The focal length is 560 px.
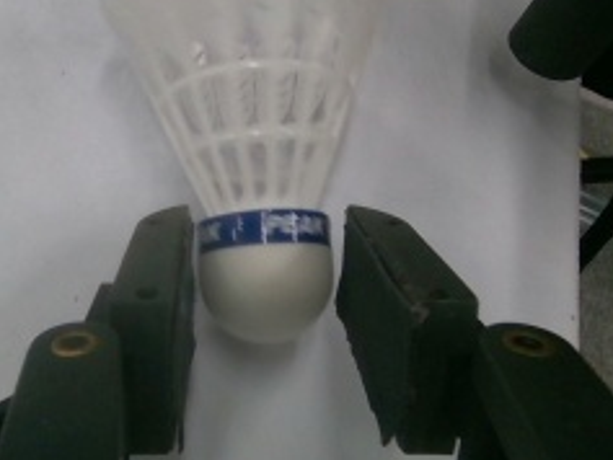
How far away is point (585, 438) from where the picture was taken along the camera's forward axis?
0.187 feet

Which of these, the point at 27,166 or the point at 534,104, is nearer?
the point at 27,166

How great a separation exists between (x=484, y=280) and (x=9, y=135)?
11.6cm

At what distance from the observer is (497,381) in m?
0.07

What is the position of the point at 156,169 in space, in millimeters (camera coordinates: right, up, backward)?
(-33, 14, -121)

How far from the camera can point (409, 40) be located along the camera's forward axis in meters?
0.18

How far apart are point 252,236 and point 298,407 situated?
42mm

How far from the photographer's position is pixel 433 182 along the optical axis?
0.507 ft

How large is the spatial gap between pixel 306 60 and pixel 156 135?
5.3cm

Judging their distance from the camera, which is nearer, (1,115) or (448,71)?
(1,115)

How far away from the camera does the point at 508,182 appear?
16.6 cm

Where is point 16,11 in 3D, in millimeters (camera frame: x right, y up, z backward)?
(-70, 54, -126)

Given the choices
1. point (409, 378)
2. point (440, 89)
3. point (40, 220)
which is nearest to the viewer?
point (409, 378)

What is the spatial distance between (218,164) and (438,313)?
0.04 meters

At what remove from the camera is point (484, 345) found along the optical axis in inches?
2.80

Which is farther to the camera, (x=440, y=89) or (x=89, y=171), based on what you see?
(x=440, y=89)

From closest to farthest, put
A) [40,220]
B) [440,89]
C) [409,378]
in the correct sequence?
1. [409,378]
2. [40,220]
3. [440,89]

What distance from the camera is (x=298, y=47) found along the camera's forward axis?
85mm

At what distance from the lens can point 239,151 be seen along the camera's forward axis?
0.280 ft

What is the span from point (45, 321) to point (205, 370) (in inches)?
1.24

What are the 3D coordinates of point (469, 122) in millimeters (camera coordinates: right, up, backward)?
(46, 31, -171)

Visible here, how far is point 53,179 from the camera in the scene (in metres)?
0.11

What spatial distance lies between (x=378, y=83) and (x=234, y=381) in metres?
0.10
